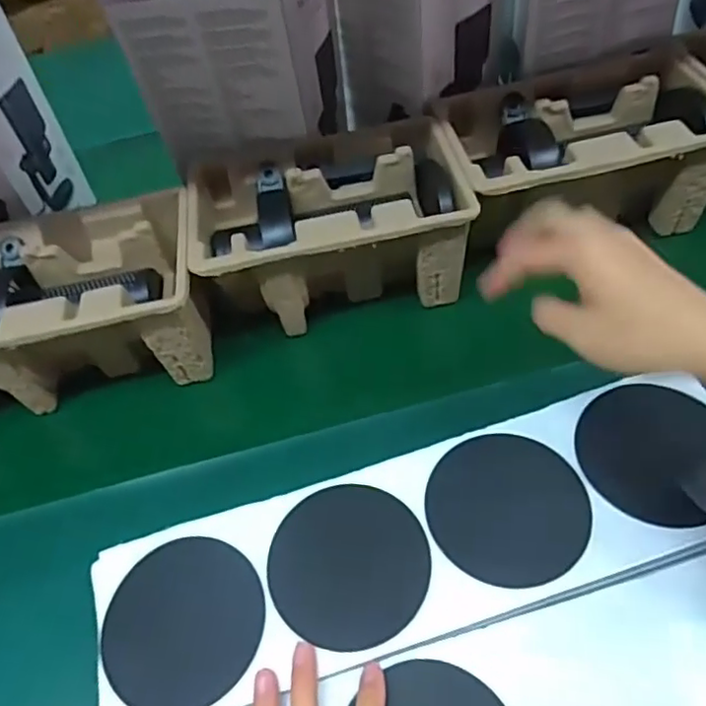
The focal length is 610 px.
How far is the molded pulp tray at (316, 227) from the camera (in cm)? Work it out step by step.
Endpoints: (187, 260), (479, 203)
True span: about 26.1 cm
Span in pixels = sqrt((479 - 187)^2 + (260 - 203)^2) = 298 px
Depth = focal length * true span / span in pixels = 610 * 26.1 / 298 = 53.4 cm
